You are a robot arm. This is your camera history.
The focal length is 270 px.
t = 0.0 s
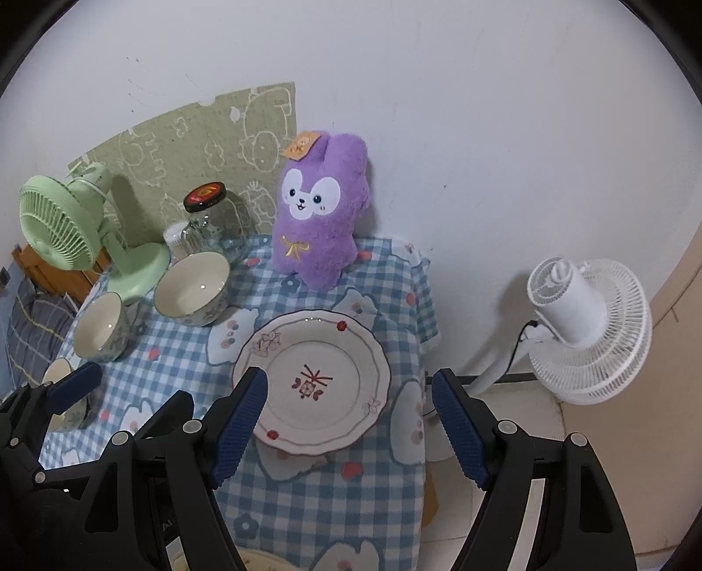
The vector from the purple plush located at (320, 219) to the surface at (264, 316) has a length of 15 cm.
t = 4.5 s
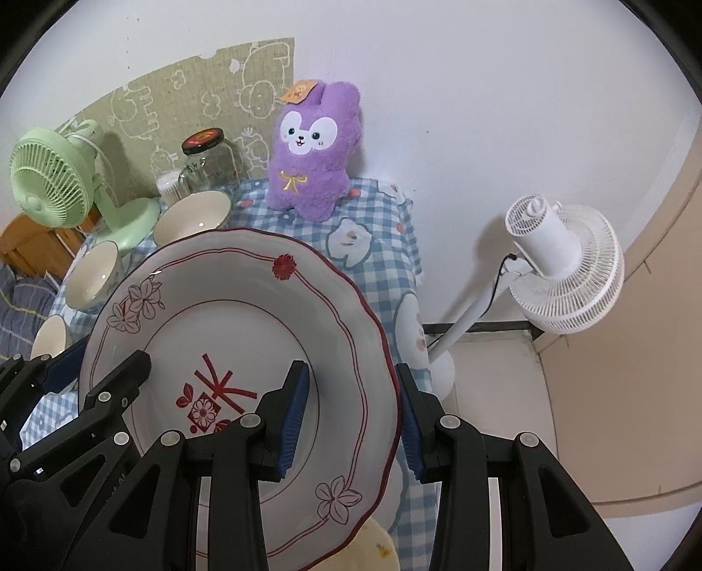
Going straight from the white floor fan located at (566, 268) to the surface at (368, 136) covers 44 cm.
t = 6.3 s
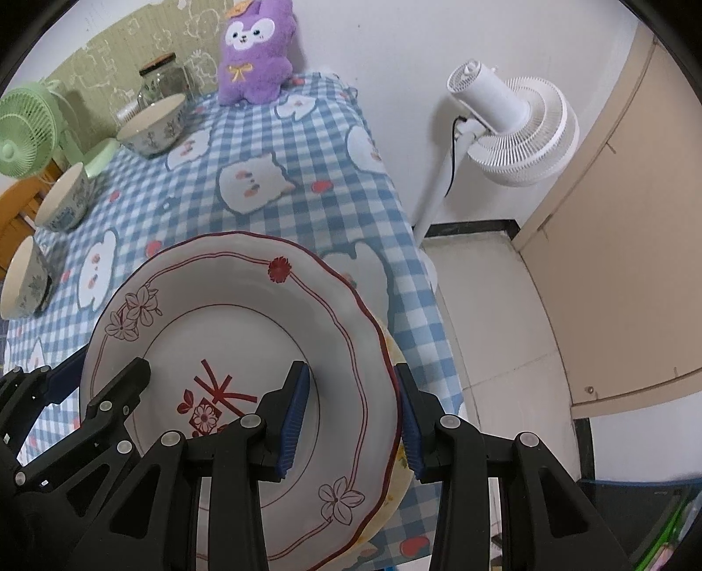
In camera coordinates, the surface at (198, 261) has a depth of 13 cm.
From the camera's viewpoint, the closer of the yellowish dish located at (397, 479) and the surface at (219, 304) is the yellowish dish located at (397, 479).
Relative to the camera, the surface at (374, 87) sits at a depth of 46 cm.
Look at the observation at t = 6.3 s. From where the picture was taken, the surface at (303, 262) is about 12 cm away.
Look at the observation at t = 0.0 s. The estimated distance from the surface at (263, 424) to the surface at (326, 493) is 10 cm.
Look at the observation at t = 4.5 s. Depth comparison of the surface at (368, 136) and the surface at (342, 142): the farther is the surface at (368, 136).
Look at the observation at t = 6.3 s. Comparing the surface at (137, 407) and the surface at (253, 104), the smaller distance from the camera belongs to the surface at (137, 407).
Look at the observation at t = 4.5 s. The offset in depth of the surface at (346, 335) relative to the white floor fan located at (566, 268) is -27 cm.
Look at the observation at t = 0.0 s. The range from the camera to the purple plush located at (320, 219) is 33 cm.
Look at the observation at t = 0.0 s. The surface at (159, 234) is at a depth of 49 cm.
